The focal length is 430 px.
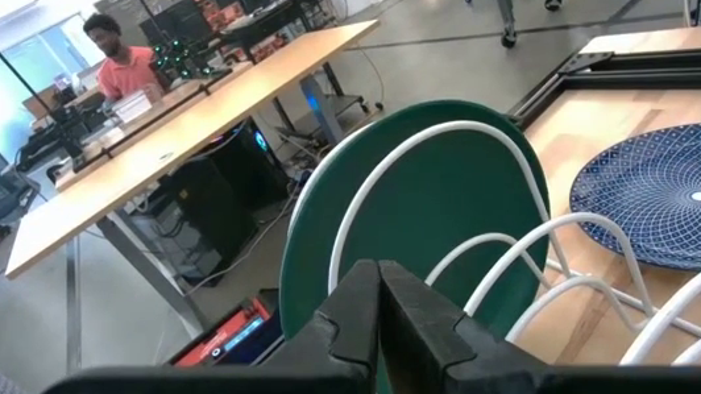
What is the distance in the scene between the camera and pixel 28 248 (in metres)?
1.52

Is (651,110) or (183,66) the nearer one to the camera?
(651,110)

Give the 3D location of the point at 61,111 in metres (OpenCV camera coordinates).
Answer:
(-1.666, -0.493, 2.395)

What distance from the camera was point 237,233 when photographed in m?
2.41

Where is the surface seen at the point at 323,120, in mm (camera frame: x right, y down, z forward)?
(-149, -412, 2313)

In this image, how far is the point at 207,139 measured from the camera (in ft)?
5.49

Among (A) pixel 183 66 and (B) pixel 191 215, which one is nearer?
(B) pixel 191 215

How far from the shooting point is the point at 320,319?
0.235 feet

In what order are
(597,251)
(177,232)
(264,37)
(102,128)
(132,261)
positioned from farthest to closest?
(264,37)
(102,128)
(177,232)
(132,261)
(597,251)

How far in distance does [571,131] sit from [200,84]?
218.1 centimetres

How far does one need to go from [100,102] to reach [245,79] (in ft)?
3.32

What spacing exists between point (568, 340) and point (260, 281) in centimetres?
189.3

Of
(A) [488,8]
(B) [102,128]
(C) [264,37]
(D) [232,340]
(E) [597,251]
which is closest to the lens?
(E) [597,251]

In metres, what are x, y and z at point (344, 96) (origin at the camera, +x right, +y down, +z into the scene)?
(-0.048, -0.744, 3.191)

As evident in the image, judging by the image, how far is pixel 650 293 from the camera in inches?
14.56

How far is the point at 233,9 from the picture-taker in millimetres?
2701

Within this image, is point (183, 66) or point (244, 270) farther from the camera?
point (183, 66)

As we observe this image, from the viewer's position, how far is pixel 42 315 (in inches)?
112.87

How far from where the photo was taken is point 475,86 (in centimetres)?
280.4

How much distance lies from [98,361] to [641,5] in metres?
3.77

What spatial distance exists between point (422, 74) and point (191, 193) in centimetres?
202.0

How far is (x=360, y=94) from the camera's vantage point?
3.28 meters

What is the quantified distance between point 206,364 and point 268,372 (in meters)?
1.33
